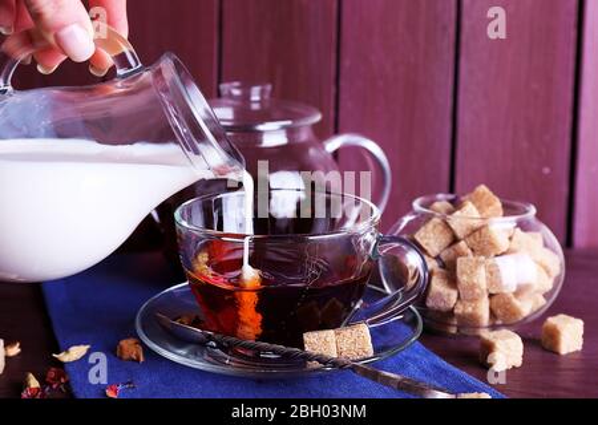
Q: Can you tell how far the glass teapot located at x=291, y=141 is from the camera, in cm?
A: Roughly 85.0 cm.
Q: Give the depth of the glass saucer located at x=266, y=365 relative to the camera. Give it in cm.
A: Roughly 71.0 cm.
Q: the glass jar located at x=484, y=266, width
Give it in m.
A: Roughly 0.095 m.
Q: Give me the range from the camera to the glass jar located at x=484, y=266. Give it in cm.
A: Roughly 77.7 cm.
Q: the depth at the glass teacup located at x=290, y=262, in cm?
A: Roughly 71.8 cm.
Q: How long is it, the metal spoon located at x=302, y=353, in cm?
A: Roughly 14.1 cm.
